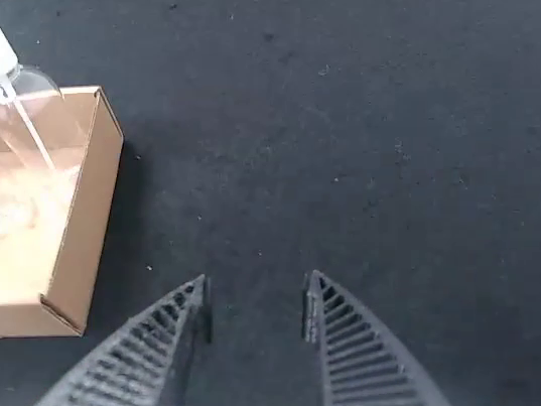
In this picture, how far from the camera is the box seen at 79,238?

25.3 cm

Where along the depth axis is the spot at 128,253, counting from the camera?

27.7 cm

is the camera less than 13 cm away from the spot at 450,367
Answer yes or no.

No

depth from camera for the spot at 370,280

25.6 cm

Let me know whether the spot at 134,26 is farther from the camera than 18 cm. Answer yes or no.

Yes

